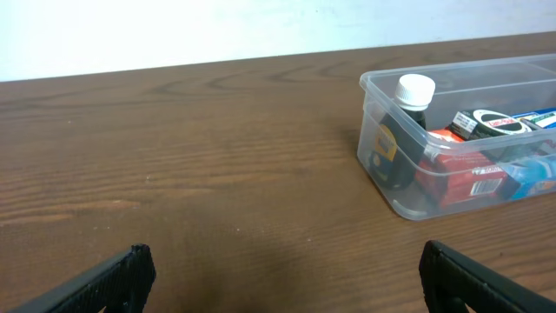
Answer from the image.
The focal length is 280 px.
Input: By how much, and which way, is the bottle off to the side of the gripper (centimeters)?
Output: 10.5 right
Input: Would the gripper still be short of the bottle after advancing 9 centimeters in the direction it points? Reply YES or NO.
Output: YES
